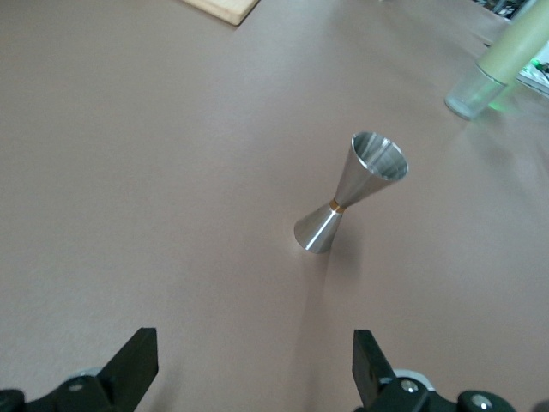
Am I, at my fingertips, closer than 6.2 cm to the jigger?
Nope

